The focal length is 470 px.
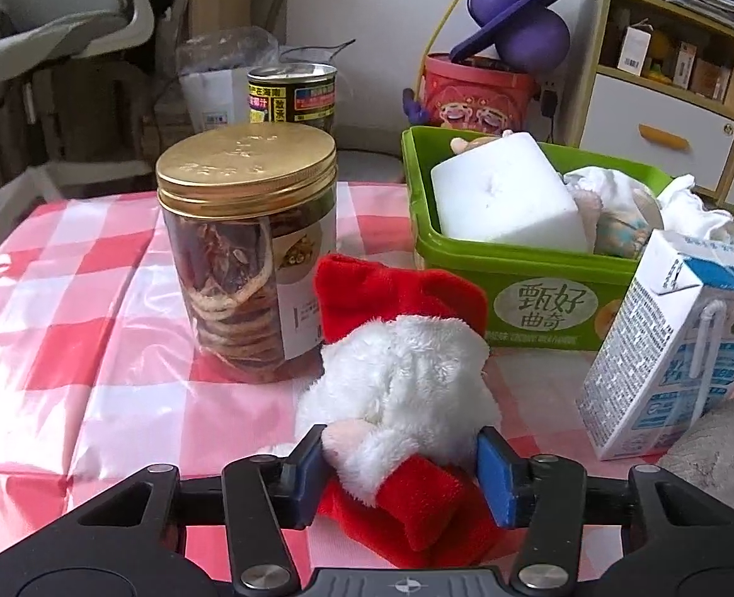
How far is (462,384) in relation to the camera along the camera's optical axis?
139 millimetres

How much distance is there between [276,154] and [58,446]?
6.78 inches

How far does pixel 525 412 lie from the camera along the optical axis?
0.710 ft

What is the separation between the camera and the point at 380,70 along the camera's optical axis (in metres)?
1.181

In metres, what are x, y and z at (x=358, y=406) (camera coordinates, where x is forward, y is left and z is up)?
(0.136, 0.003, -0.032)

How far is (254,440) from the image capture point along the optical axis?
0.657ft

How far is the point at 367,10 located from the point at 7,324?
3.844 feet

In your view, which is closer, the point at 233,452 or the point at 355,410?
the point at 355,410

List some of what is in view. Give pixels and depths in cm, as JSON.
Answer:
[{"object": "gold-lidded jar", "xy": [251, 244], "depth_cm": 18.4}, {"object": "tin can", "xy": [292, 99], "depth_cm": 24.1}, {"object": "milk carton", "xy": [686, 345], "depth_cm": 14.9}, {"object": "green bin", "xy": [541, 289], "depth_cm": 22.7}]

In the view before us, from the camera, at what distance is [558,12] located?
0.927 m

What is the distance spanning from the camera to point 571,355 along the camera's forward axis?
0.251 metres

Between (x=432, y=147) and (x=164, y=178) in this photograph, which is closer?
(x=164, y=178)

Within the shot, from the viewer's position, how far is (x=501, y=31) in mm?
854

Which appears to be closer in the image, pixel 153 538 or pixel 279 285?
pixel 153 538

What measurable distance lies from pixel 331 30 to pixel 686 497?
1342mm

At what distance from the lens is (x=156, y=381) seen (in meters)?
0.224

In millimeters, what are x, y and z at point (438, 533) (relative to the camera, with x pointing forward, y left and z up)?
(121, -20, -66)

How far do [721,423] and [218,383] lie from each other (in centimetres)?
24.0
